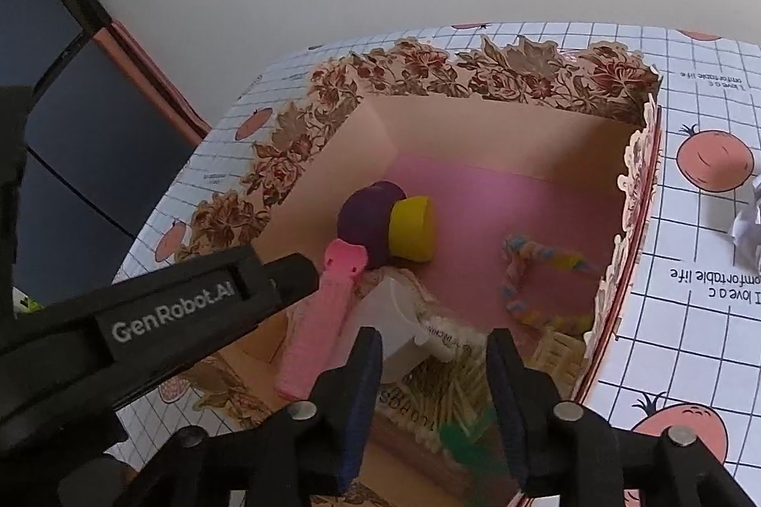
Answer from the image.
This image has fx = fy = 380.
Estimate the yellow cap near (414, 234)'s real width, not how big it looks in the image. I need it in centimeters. Close to 3.1 centimeters.
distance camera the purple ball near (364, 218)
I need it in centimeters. Somewhere near 24.6 centimeters.
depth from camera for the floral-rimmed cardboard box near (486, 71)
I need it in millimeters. It's about 216 millimeters away.
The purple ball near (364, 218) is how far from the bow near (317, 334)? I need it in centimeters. Straight line: 8.0 centimeters.
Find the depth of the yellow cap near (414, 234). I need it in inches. About 9.5 inches.
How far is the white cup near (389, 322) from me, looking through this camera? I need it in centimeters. 20.4 centimeters or so.
